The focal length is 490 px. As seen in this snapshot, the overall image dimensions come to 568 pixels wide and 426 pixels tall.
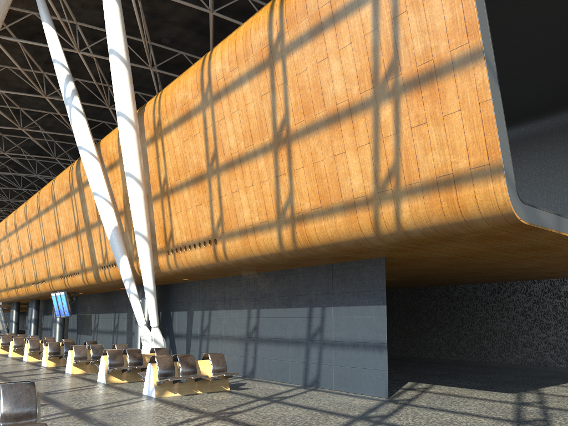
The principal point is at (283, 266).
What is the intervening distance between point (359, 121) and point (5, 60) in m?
28.7

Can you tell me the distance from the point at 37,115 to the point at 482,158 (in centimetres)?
3926

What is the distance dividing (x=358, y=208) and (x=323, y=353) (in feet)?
14.7

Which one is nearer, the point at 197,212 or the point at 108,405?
the point at 108,405

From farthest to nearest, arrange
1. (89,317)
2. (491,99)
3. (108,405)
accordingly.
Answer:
1. (89,317)
2. (108,405)
3. (491,99)

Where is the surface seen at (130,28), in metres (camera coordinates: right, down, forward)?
(-8.42, -13.03, 26.77)

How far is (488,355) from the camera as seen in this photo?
64.5 feet

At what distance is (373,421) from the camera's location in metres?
8.06

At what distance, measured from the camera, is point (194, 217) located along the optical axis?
43.3 feet

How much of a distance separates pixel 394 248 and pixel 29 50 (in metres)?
27.9

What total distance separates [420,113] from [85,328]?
23.1 m

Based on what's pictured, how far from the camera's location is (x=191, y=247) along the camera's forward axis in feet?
44.6

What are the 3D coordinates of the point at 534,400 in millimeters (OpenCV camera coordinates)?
(5211, 2796, 10153)

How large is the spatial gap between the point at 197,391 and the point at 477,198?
24.1 ft

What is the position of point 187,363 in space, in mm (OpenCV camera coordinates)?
(-2191, 2208, 11136)

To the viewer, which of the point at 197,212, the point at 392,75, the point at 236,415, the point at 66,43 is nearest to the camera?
the point at 392,75

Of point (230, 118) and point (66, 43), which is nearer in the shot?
point (230, 118)

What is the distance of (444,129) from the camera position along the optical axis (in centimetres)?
733

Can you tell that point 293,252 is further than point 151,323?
No

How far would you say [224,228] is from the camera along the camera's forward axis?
12.2 m

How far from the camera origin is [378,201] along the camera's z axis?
8491 mm

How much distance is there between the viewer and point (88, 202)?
18.9 m

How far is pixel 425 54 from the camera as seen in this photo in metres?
7.35
